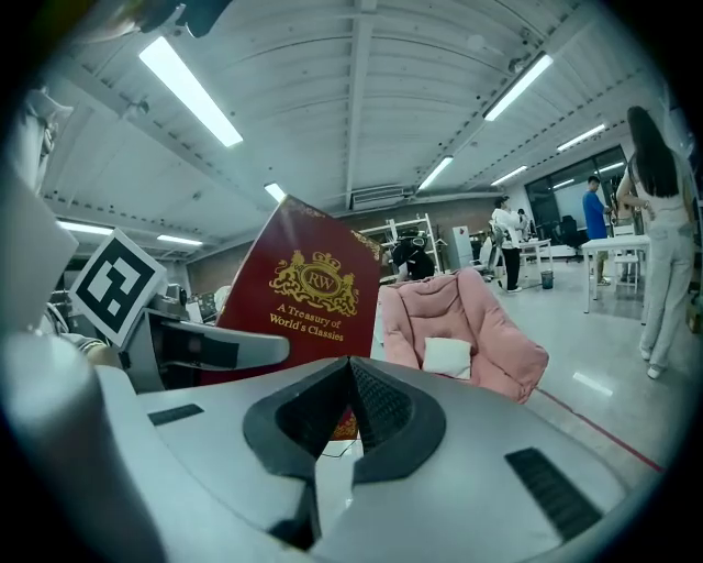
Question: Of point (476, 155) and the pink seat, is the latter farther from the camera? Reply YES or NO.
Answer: NO

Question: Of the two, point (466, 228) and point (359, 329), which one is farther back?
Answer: point (466, 228)

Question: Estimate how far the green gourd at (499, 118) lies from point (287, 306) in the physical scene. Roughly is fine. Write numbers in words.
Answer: not found

